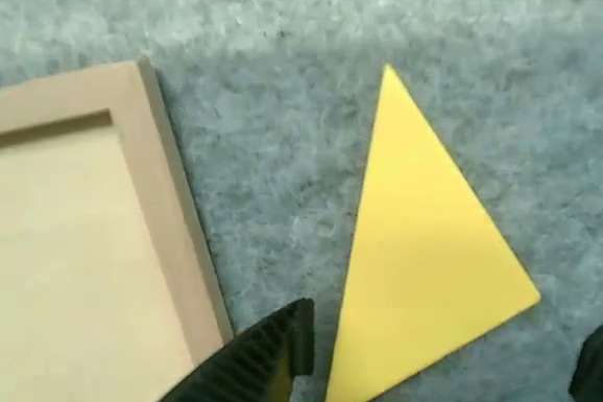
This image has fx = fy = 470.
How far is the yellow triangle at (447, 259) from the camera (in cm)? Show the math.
Actual size ~ 4.4 cm
Opposite edges: (352, 243), (526, 274)
Size in pixels = sqrt((526 - 352)**2 + (274 - 243)**2) = 177 px
Depth = focal length * actual size / size in pixels = 470 * 4.4 / 177 = 11.7 cm
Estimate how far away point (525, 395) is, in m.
0.14
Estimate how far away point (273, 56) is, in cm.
11.3
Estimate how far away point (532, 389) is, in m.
0.14
